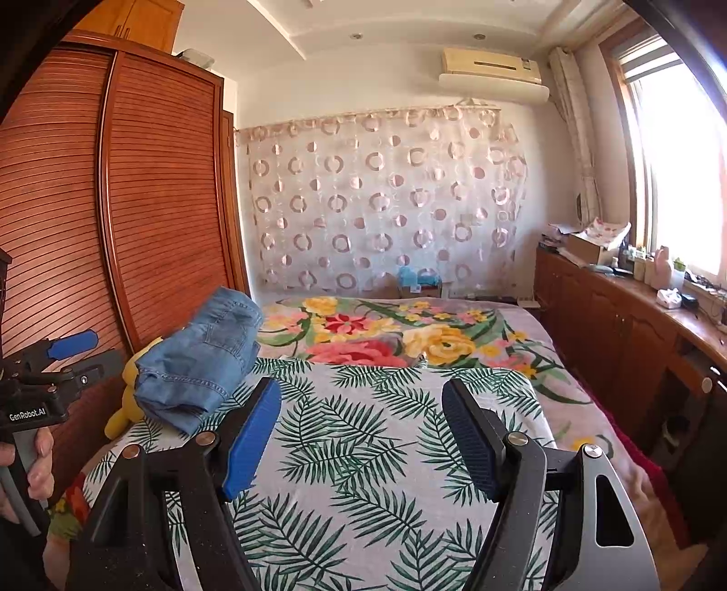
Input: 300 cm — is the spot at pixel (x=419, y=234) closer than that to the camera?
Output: Yes.
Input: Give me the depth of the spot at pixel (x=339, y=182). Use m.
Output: It's 1.996 m away.
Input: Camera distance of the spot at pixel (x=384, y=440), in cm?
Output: Around 36.1 cm.
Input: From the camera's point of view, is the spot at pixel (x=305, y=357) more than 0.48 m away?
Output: Yes.
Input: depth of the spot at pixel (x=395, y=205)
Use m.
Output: Depth: 2.000 m.
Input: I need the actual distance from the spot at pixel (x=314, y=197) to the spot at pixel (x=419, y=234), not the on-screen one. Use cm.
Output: Estimated: 85.2 cm.
